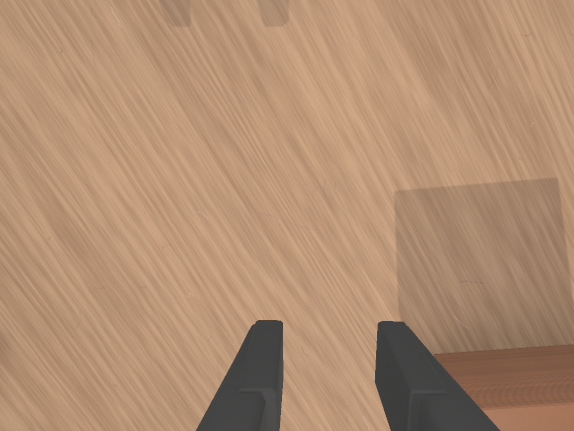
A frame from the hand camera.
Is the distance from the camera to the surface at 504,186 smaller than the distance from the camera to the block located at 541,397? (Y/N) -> N
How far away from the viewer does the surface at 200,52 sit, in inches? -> 6.4 inches
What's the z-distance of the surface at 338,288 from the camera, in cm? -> 17.7 centimeters
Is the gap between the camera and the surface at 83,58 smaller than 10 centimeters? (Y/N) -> N
